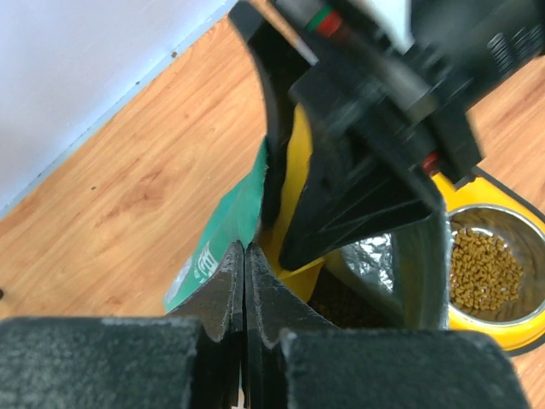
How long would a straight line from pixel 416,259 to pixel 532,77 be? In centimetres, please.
51.2 cm
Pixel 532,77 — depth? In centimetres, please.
54.0 cm
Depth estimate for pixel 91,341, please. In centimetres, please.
3.2 cm
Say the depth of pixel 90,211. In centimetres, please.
55.5 cm
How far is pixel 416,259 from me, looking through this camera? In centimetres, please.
17.7 cm
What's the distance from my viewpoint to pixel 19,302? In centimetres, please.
52.6 cm
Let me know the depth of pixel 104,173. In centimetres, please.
57.1 cm
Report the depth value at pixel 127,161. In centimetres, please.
57.2 cm
